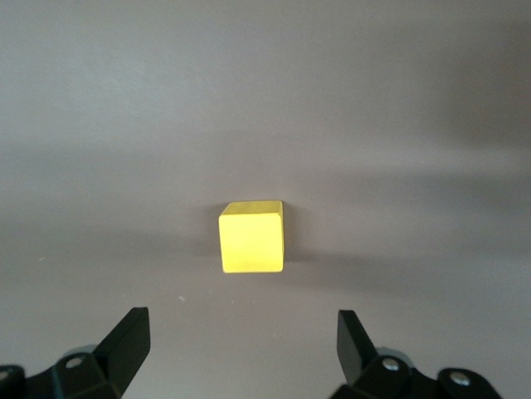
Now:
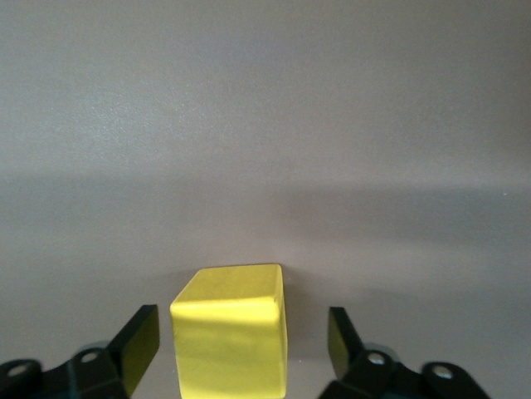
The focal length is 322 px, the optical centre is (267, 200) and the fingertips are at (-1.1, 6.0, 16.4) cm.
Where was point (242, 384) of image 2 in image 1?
[258, 261]
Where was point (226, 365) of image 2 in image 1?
[250, 250]
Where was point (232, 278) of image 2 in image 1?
[253, 205]
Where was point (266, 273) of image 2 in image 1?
[273, 203]
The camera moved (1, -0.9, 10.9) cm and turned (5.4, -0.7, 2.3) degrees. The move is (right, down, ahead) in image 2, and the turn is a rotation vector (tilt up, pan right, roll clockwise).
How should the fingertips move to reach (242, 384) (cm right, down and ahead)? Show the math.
Match in image 1: (258, 261)
Lens distortion: small
With the camera's turn undone = (258, 261) rotated by (-5.4, 0.7, -2.3) degrees = (265, 293)
Parallax in y = 293 − 384 = -91 px
Pixels from centre = 293 − 200 = 93 px
Depth = (focal length × move down − pixels from centre × move ahead) ÷ parallax = (322 × (-0.9) − 93 × 10.9) ÷ (-91) = (-289.8 − 1013.7) ÷ (-91) = -1303.5 ÷ (-91) = 14.3 cm
Right of the camera = (x − centre x) × depth ÷ focal length = (242 − 267) × 14.3 ÷ 322 = -1.1 cm
Down from the camera = (y − centre y) × depth ÷ focal length = (384 − 200) × 14.3 ÷ 322 = 8.2 cm
Offset = (right, down, depth) − fingertips = (-1.1, 8.2, 14.3) − (-1.1, 6.0, 16.4) = (0.0, 2.2, -2.1) cm
Between the fingers? no
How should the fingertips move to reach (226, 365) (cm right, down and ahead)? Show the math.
Match in image 1: (250, 250)
Lens distortion: small
With the camera's turn undone = (250, 250) rotated by (-5.4, 0.7, -2.3) degrees = (256, 282)
Parallax in y = 282 − 365 = -83 px
Pixels from centre = 282 − 200 = 82 px
Depth = (focal length × move down − pixels from centre × move ahead) ÷ parallax = (322 × (-0.9) − 82 × 10.9) ÷ (-83) = (-289.8 − 893.8) ÷ (-83) = -1183.6 ÷ (-83) = 14.3 cm
Right of the camera = (x − centre x) × depth ÷ focal length = (226 − 267) × 14.3 ÷ 322 = -1.8 cm
Down from the camera = (y − centre y) × depth ÷ focal length = (365 − 200) × 14.3 ÷ 322 = 7.3 cm
Offset = (right, down, depth) − fingertips = (-1.8, 7.3, 14.3) − (-1.1, 6.0, 16.4) = (-0.7, 1.3, -2.1) cm
Between the fingers? maybe
